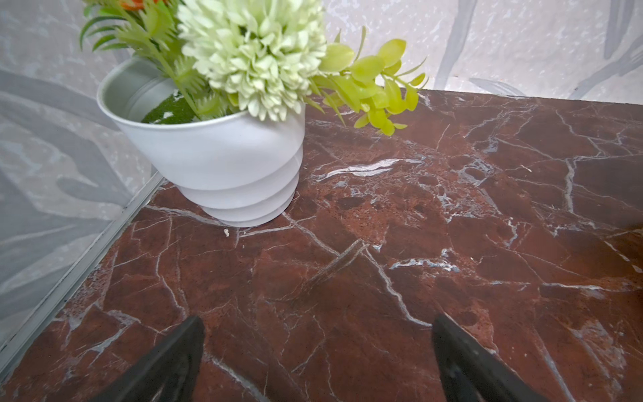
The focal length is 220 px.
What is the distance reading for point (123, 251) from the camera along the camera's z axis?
20.0 cm

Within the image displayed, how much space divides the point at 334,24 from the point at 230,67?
0.35 metres

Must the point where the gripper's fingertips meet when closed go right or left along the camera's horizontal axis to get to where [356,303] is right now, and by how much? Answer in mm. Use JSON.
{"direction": "right", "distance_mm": 27}

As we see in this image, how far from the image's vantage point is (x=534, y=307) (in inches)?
6.48

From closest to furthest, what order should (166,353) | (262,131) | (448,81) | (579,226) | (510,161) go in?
(166,353), (262,131), (579,226), (510,161), (448,81)

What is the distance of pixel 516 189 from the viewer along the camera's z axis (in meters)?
0.23

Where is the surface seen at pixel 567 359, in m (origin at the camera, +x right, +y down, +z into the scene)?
(0.160, 0.097, 0.145)

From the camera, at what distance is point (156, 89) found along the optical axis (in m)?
0.18

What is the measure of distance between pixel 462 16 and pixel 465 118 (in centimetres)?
14.0

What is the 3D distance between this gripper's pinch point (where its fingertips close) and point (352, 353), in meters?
0.07

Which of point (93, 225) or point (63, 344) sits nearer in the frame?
point (63, 344)

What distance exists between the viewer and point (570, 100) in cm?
32.9

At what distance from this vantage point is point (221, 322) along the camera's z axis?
164 mm

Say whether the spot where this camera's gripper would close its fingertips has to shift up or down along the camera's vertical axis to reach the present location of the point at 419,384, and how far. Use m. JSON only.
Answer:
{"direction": "down", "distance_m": 0.057}

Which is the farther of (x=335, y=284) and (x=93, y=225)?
(x=93, y=225)

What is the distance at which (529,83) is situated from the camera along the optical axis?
0.36 m

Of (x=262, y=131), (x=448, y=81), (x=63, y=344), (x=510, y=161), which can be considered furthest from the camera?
(x=448, y=81)

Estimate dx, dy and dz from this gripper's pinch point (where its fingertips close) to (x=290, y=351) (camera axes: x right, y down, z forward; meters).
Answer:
(-0.020, 0.045, 0.057)

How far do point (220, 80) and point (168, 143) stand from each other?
4.9 centimetres

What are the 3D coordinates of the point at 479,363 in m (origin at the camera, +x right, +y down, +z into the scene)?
(0.049, 0.047, 0.069)

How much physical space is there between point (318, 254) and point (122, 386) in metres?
0.14

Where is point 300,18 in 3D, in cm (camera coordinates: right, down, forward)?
(-0.8, -6.5, 8.7)

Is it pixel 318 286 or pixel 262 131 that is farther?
pixel 318 286

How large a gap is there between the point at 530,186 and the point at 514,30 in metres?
0.24

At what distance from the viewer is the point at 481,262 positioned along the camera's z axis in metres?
0.19

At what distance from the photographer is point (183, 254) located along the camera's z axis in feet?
0.65

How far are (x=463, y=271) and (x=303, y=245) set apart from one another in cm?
13.3
